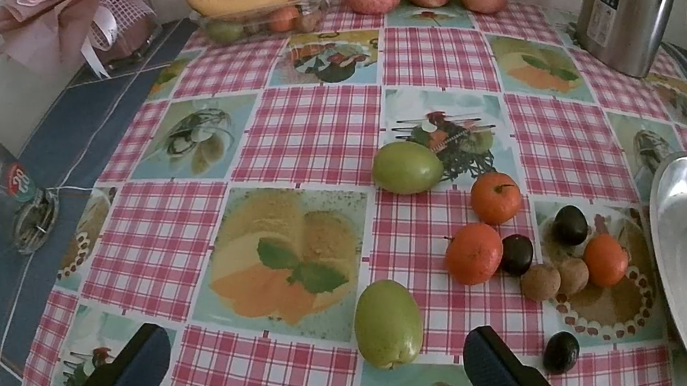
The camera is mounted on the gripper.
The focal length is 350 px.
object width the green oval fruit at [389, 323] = 3.9cm
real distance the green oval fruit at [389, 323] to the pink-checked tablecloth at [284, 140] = 20.0cm
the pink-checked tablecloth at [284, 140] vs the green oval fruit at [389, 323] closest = the green oval fruit
